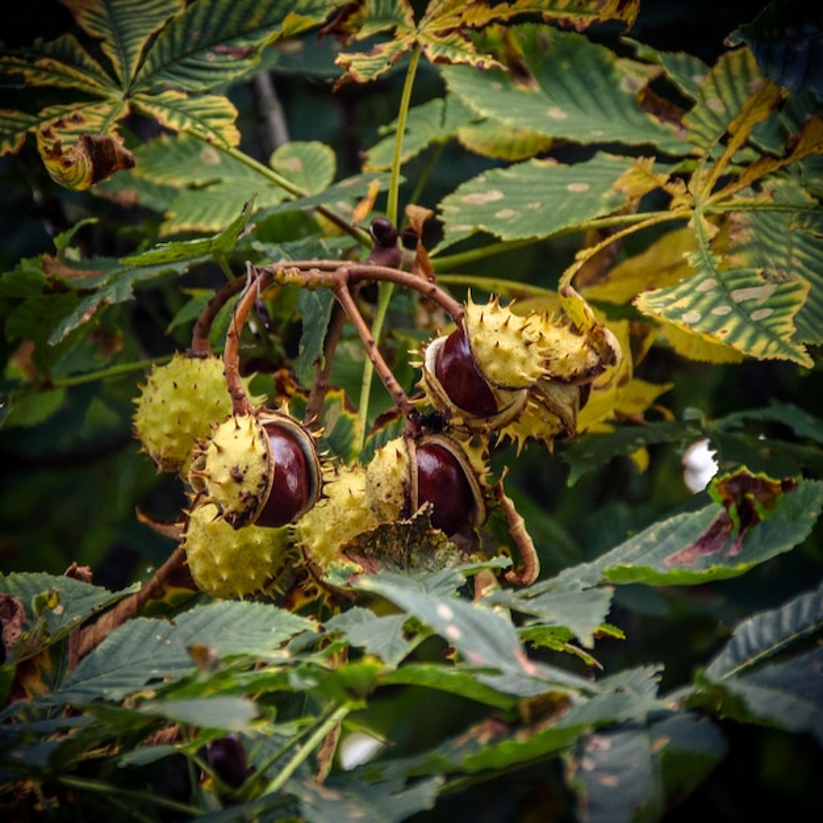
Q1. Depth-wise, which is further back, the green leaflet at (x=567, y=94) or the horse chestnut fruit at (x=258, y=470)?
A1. The green leaflet.

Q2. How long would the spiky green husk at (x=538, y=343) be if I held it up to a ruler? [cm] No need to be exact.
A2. 6 cm.

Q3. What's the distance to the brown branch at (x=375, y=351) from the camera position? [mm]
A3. 595 mm.

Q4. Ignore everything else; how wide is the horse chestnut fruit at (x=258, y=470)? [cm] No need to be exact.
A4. 5 cm.

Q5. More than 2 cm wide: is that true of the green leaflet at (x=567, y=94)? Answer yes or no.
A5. Yes.

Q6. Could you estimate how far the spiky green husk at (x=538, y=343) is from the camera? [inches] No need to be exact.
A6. 23 in.

